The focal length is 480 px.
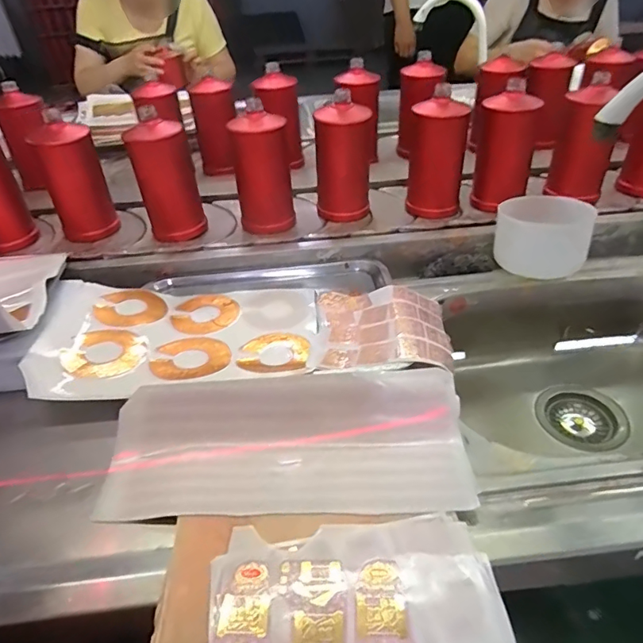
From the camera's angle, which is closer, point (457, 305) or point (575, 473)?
point (575, 473)

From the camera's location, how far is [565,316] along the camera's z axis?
0.716 meters

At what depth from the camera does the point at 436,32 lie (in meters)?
1.628

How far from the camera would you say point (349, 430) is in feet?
1.474

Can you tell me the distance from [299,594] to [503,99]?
0.720m

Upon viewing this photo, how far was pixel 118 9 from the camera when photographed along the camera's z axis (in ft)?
4.504

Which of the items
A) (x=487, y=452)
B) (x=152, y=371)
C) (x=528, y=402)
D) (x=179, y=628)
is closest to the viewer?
(x=179, y=628)

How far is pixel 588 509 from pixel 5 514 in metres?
0.485

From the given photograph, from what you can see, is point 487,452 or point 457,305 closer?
point 487,452

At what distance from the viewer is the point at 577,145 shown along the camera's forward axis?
77.3 centimetres

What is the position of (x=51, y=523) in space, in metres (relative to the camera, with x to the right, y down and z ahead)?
(-0.226, 0.169, 0.399)

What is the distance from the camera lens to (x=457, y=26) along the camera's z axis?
5.241ft

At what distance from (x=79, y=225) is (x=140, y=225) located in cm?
9.2

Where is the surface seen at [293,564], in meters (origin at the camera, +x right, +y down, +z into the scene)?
(-0.021, 0.178, 0.351)

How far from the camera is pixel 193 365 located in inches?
21.45

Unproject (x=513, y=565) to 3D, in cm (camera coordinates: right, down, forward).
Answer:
(14.3, 18.2, 35.6)

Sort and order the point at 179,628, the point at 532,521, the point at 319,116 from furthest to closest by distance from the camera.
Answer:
the point at 319,116 > the point at 532,521 > the point at 179,628

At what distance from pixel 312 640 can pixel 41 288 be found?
0.497m

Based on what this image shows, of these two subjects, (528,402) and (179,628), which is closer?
(179,628)

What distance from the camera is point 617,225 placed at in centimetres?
73.1

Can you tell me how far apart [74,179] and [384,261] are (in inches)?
18.95

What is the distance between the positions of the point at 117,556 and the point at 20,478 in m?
0.143

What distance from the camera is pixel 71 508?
0.409 metres
